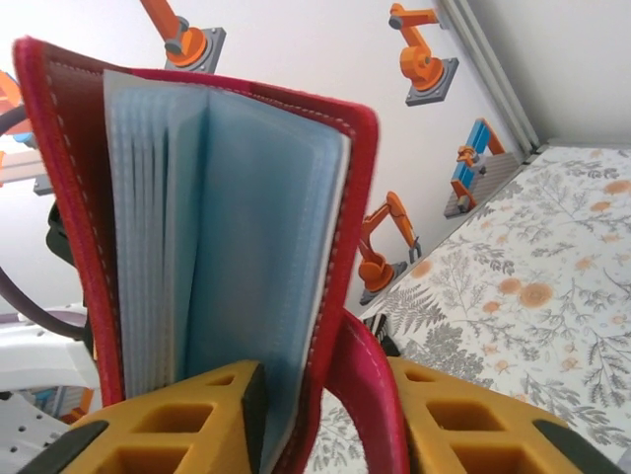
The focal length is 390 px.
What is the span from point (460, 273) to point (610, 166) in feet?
0.871

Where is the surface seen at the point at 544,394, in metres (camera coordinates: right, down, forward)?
(0.231, 0.160, 0.390)

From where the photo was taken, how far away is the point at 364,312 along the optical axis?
708 millimetres

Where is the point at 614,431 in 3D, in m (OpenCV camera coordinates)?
(0.256, 0.167, 0.331)

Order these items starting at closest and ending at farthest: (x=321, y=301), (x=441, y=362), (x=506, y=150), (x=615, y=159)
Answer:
1. (x=321, y=301)
2. (x=441, y=362)
3. (x=615, y=159)
4. (x=506, y=150)

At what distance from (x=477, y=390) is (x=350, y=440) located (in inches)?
19.42

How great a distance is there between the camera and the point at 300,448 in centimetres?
8.9

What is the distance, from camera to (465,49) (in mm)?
714

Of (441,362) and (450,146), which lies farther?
(450,146)

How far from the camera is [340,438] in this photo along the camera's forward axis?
0.517 meters

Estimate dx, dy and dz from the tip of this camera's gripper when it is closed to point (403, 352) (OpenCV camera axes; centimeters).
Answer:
(12.6, 13.4, 46.9)

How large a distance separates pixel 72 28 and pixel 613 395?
80.0 cm

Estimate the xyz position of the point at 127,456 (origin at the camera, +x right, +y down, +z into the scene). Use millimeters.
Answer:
(-28, 33, 57)

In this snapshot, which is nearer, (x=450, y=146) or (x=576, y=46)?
(x=576, y=46)

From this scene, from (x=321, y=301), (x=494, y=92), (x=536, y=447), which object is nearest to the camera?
(x=536, y=447)

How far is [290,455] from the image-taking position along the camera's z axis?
0.090 metres

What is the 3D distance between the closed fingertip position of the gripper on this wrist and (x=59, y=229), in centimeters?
23.0

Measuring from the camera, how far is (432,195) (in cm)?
77.3

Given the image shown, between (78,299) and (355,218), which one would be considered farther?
(78,299)

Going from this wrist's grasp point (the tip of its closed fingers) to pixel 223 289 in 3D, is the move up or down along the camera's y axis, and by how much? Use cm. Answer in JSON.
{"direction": "up", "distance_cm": 2.3}

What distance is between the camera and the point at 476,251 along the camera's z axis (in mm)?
624

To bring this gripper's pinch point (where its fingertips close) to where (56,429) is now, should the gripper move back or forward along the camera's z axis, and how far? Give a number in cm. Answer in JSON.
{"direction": "forward", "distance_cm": 29.8}

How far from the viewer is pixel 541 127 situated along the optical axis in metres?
0.777

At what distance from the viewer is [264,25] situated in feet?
2.045

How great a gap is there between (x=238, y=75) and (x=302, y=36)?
0.126m

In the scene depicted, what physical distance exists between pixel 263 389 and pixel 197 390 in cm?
1.6
